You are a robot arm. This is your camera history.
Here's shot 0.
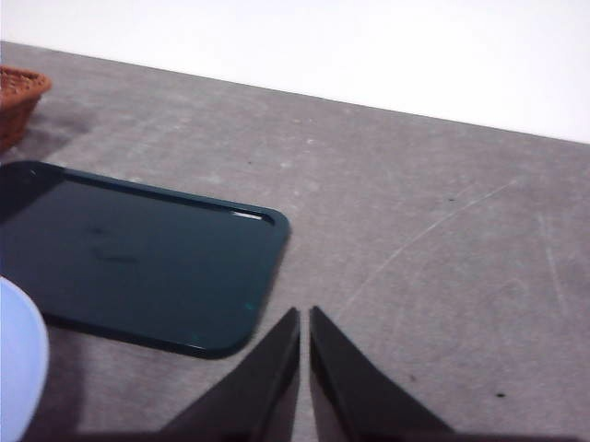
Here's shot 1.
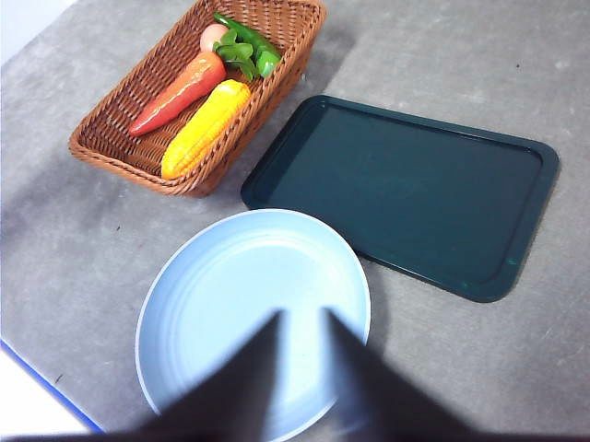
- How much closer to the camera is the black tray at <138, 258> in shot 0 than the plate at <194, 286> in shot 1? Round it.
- 9 centimeters
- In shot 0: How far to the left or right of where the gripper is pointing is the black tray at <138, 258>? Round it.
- 12 centimeters to the left
